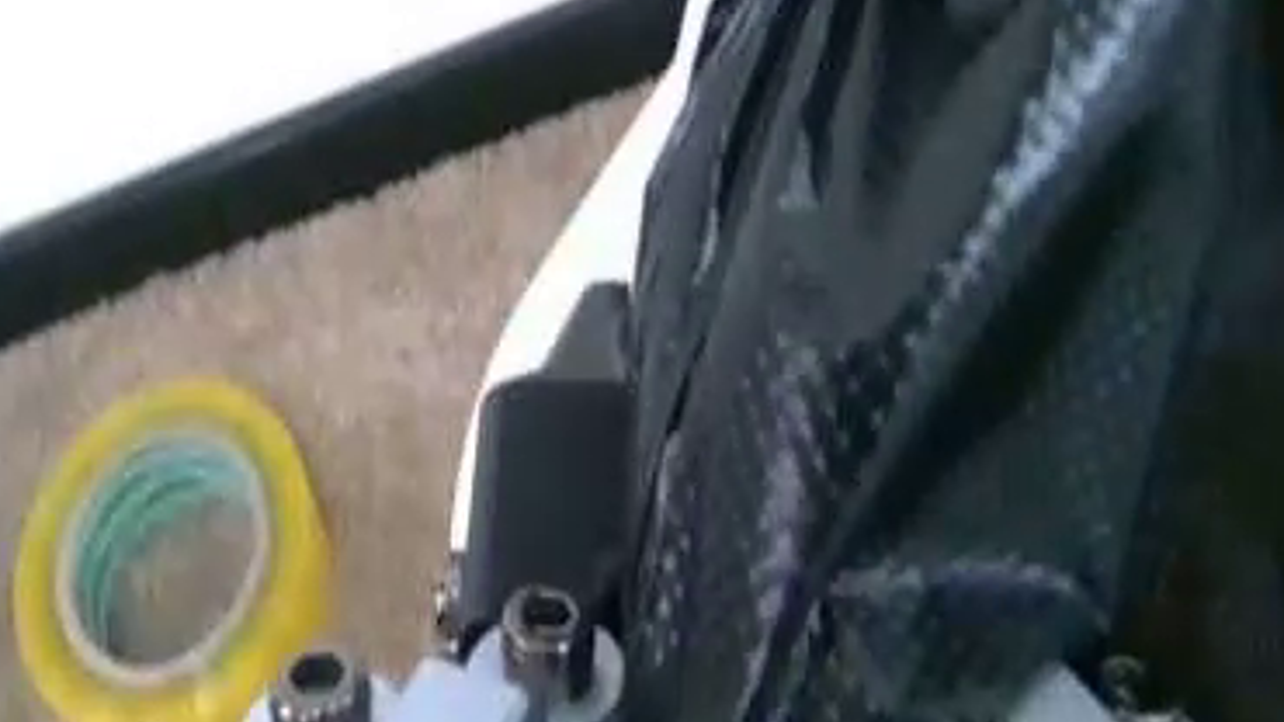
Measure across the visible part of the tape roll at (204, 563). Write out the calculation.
Real span ≈ 12.6 cm
Opposite edges: (16, 576), (327, 556)
Span in pixels = √((327 - 16)² + (576 - 556)²) = 312 px
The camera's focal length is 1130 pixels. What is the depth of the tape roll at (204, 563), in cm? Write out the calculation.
Distance = focal length · real span / span in pixels = 1130 · 12.6 / 312 = 45.6 cm
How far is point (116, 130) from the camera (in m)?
0.506
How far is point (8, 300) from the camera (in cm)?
53.6
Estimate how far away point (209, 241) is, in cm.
55.8
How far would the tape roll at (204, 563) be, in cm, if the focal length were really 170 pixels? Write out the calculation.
Distance = focal length · real span / span in pixels = 170 · 12.6 / 312 = 6.9 cm
